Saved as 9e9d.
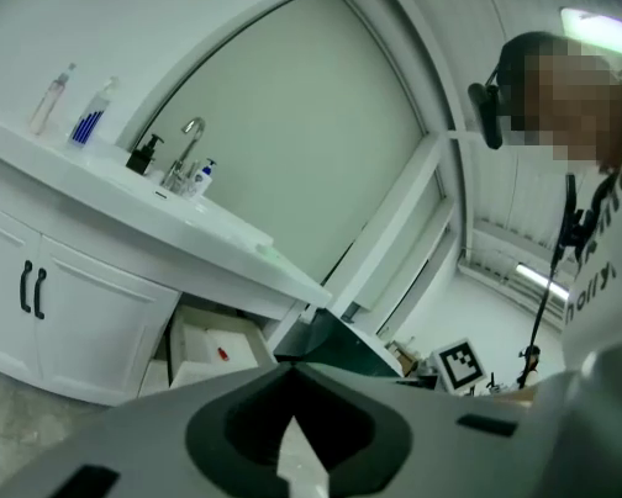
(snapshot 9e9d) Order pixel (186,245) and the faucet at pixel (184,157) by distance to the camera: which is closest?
pixel (186,245)

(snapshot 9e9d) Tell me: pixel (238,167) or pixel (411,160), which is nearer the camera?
pixel (238,167)

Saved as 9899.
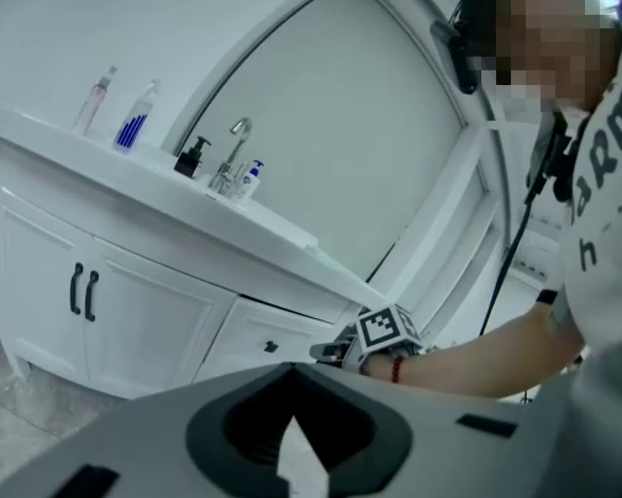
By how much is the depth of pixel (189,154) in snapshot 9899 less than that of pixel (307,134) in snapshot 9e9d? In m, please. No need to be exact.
0.53m

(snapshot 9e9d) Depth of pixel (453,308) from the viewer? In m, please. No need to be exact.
approximately 3.25m

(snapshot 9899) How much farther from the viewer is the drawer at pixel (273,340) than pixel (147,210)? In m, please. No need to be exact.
approximately 0.20m

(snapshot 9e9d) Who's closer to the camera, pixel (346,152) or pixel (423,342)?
pixel (346,152)

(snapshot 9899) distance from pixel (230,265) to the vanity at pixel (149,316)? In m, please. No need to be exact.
approximately 0.21m

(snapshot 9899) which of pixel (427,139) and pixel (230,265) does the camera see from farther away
pixel (427,139)

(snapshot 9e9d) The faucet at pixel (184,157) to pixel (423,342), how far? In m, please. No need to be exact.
approximately 4.45m

